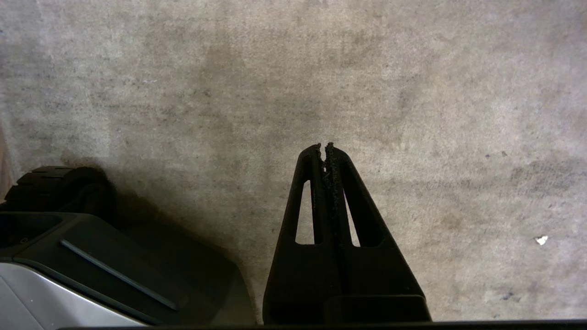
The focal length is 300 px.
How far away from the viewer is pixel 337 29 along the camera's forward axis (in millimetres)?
403

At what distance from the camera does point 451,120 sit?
0.444 metres

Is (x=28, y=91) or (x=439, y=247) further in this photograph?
(x=439, y=247)

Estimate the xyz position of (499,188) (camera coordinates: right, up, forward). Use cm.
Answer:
(32.9, -4.3, 48.0)

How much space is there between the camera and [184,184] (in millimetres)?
473

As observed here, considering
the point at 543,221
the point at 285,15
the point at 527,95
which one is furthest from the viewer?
the point at 543,221

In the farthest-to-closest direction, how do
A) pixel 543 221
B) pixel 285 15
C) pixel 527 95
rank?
pixel 543 221 > pixel 527 95 > pixel 285 15

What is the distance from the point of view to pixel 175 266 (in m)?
0.356

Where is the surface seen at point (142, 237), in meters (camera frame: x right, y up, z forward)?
(-0.211, -0.104, 0.414)

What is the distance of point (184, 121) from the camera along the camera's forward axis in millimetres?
442

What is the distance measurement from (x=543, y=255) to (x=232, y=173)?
550mm

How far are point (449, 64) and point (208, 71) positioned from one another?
336 millimetres

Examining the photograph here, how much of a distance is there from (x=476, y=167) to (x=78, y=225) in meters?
0.527

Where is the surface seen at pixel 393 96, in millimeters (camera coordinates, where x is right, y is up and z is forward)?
(141, 94, 431)

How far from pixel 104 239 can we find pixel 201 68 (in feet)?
0.814

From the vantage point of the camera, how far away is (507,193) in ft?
1.584

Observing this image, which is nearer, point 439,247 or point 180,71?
point 180,71

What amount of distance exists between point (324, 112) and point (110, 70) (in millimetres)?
306

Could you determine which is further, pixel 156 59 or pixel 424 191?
pixel 424 191

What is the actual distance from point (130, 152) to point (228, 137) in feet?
0.500

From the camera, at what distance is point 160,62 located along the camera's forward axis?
41.5 cm

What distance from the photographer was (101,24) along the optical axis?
15.68 inches

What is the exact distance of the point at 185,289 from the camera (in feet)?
1.041
